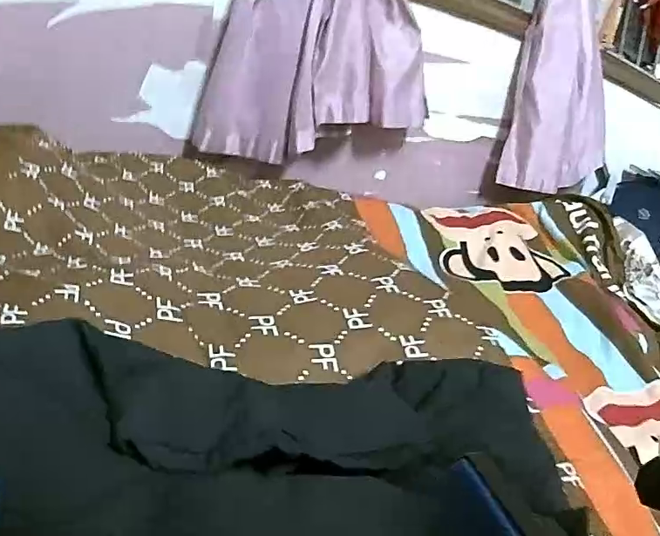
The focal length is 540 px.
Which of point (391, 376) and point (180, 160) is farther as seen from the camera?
point (180, 160)

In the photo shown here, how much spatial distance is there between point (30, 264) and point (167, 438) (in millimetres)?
361

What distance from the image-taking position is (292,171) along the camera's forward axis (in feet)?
3.903

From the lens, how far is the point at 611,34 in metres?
1.290

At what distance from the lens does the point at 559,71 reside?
120.2 centimetres

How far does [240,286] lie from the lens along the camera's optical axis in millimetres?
633

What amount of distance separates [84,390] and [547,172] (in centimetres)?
126.8

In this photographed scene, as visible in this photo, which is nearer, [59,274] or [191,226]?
[59,274]

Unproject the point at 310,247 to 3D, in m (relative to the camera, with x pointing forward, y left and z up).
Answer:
(0.751, 0.027, 0.028)

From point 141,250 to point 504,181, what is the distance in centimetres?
96.0

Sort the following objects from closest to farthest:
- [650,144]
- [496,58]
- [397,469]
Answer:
[397,469]
[496,58]
[650,144]

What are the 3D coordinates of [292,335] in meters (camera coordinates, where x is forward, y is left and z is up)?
(0.557, 0.039, -0.070)

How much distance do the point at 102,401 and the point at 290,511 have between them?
156 mm

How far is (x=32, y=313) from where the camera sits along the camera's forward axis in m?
0.452

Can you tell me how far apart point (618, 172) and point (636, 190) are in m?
0.111

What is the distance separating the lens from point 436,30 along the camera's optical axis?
3.732 ft

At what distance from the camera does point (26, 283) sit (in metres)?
0.497

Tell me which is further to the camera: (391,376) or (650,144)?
(650,144)

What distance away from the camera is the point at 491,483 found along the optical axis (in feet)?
0.323

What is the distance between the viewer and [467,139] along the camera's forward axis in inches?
51.01

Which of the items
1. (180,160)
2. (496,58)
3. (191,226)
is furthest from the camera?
(496,58)

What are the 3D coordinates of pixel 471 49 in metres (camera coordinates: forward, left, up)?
(1.186, -0.359, 0.522)

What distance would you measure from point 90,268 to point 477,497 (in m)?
0.558
